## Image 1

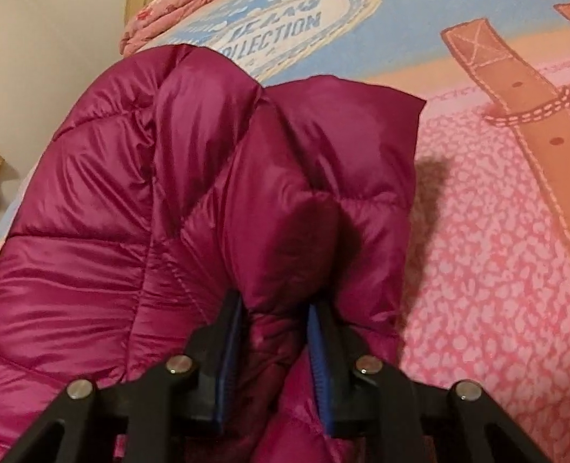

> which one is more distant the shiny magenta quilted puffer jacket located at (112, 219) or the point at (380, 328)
shiny magenta quilted puffer jacket located at (112, 219)
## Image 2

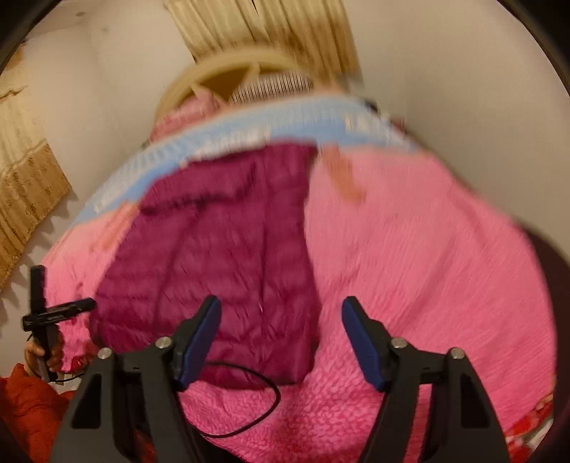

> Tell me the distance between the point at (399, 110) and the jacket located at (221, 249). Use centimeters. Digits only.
221.2
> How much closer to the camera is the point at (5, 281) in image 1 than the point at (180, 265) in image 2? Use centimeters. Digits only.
20.2
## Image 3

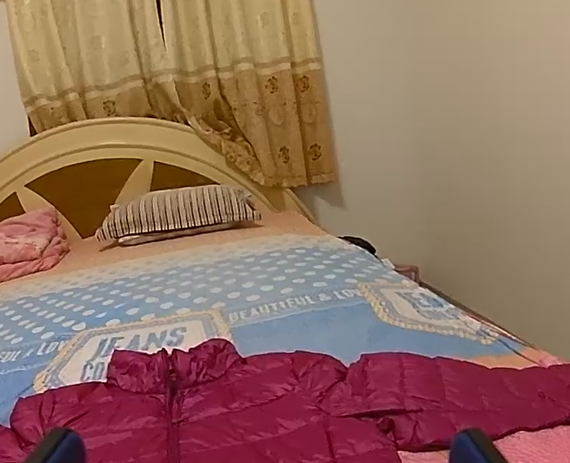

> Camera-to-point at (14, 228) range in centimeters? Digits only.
158.3
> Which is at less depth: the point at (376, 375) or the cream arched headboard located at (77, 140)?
point at (376, 375)
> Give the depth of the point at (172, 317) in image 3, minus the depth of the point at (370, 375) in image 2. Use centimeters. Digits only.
75.5
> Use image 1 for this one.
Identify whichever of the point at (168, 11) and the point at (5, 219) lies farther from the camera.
point at (168, 11)
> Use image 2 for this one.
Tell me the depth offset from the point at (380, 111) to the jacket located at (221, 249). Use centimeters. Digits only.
-133.2
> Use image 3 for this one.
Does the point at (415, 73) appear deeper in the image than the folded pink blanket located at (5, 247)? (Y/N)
Y.
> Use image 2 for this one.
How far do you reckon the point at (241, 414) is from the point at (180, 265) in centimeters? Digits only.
24.5
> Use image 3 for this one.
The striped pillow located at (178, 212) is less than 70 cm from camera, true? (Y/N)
N.
